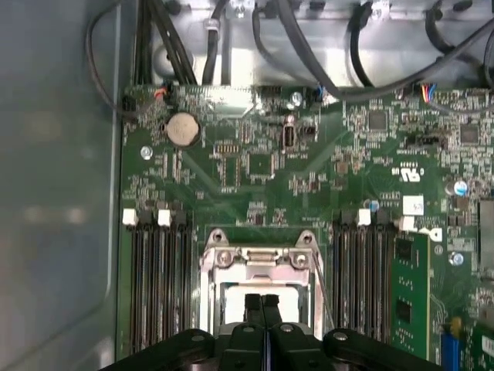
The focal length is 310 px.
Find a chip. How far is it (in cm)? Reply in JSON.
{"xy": [376, 116], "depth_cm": 19.3}
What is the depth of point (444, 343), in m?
0.184
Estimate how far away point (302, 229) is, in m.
0.191
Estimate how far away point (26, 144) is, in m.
0.114
